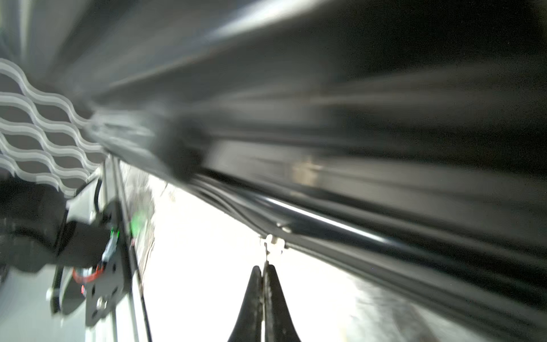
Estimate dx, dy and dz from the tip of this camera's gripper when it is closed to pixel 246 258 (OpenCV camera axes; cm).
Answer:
(-2.3, 3.9, 11.1)

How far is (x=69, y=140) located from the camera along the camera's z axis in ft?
1.545

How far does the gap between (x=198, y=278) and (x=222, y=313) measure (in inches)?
1.97

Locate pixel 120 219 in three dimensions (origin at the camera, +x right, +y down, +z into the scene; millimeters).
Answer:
(-269, 86, 349)

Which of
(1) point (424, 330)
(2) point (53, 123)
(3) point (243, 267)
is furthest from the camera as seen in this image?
(2) point (53, 123)

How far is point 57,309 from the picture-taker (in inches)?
12.04

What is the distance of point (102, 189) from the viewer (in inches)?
17.54

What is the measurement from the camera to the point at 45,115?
428 millimetres

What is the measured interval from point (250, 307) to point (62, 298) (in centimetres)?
41.8

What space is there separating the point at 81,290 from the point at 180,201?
192 mm

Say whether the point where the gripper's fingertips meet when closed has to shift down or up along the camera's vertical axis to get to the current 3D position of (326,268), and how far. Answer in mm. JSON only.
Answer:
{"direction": "down", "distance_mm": 31}

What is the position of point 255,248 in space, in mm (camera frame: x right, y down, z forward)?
(-13, 80, 207)

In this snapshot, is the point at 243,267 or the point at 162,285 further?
the point at 162,285

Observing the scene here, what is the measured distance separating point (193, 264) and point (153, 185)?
19.0cm

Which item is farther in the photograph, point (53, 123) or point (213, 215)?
point (53, 123)

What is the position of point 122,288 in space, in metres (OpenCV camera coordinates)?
(-0.195, 0.149, 0.257)

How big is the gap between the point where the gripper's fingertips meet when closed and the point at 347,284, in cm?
9.5

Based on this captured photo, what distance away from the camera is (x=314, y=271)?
0.170 m

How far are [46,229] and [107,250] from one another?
0.078m

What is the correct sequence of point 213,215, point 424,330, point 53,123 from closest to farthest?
point 424,330
point 213,215
point 53,123

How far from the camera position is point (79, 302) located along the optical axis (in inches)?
11.32

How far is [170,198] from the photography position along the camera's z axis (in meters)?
0.315

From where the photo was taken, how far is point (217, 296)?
201 millimetres

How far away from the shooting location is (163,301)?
0.230 m

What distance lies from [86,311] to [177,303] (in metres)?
0.164

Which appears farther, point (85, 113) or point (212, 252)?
point (85, 113)

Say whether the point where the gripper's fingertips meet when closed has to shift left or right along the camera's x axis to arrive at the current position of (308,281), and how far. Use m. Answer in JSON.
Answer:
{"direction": "right", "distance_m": 0.035}
